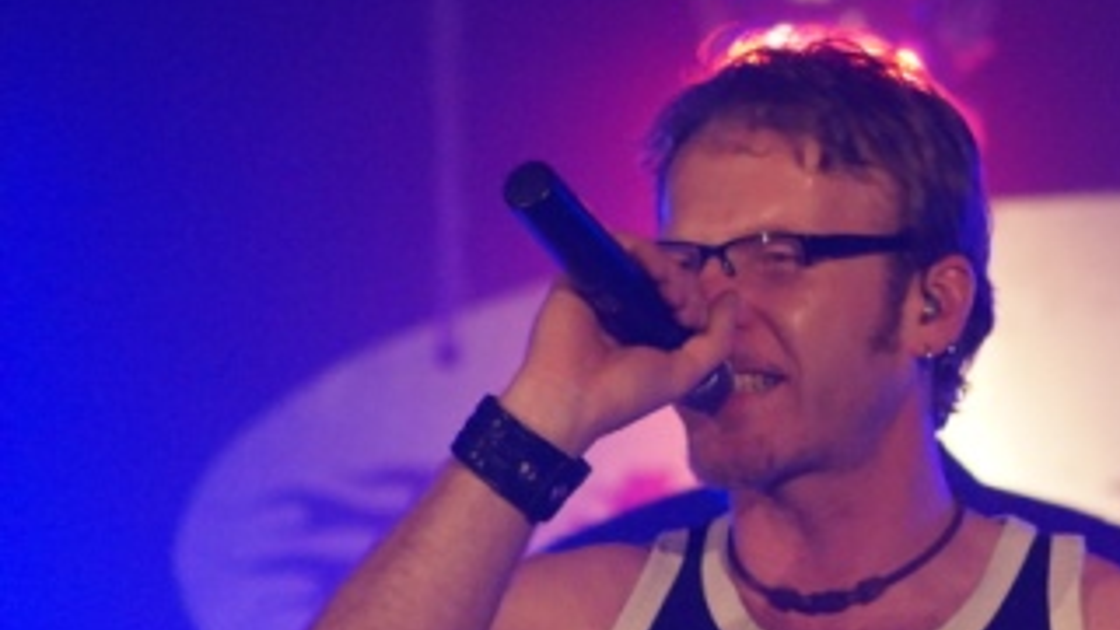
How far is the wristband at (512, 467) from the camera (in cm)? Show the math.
Edges: (463, 424), (568, 498)
Physical span ≈ 7.0 cm
Span in pixels = sqrt((568 - 463)^2 + (498 - 424)^2) = 128 px
Focal length ≈ 13570 px
Distance from the camera = focal length * physical span / span in pixels = 13570 * 7.0 / 128 = 742.1 cm
